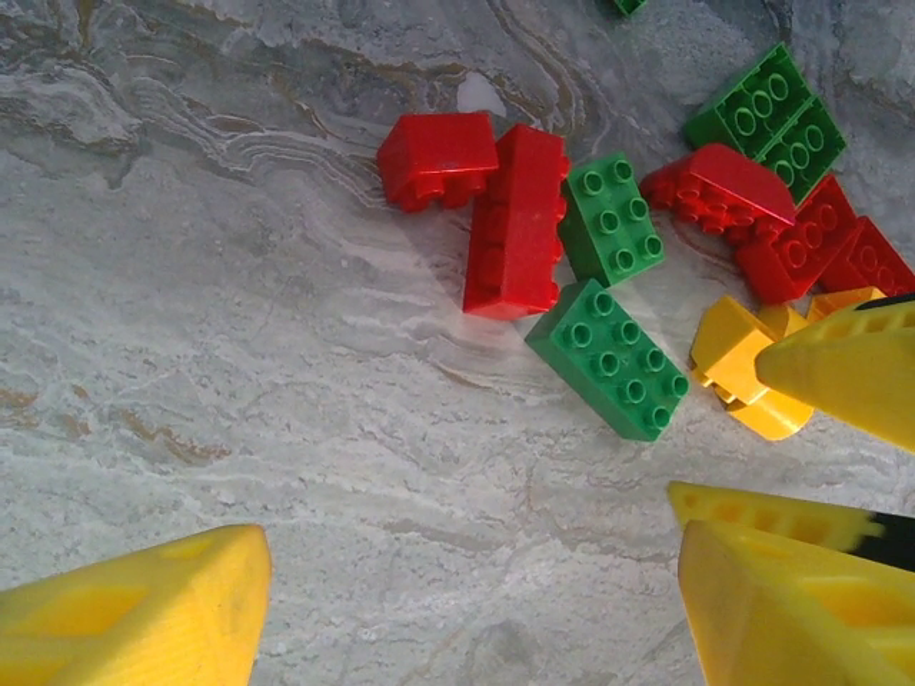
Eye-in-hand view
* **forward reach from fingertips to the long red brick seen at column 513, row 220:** 0.12 metres
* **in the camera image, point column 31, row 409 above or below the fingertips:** above
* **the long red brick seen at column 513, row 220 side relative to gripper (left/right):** right
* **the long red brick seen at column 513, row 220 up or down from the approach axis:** up
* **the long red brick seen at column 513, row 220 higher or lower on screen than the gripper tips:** higher
